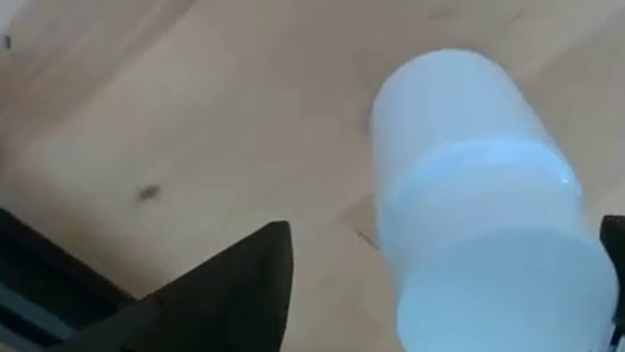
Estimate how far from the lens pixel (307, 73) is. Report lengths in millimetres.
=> 149 mm
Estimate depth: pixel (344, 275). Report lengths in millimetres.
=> 189 mm
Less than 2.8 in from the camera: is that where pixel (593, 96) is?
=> no
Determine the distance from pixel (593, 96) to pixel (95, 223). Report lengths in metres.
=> 0.158 m
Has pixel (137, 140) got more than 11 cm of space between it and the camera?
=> yes
